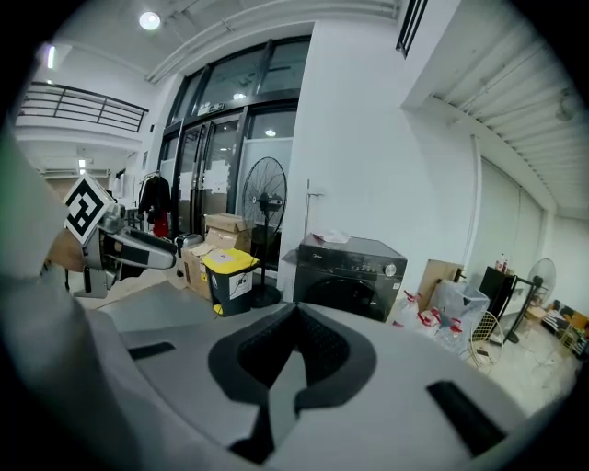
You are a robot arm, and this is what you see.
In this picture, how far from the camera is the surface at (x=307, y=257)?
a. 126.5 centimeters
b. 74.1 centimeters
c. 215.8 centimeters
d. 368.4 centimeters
b
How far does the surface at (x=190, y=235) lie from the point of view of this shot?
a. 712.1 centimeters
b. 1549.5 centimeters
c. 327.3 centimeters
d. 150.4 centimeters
d
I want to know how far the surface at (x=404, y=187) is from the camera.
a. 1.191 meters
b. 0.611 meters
a
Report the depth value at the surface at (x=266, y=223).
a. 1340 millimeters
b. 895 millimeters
a
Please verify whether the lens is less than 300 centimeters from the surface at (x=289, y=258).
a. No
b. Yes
b
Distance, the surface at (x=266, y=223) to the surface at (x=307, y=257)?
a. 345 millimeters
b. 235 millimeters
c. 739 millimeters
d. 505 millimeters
c
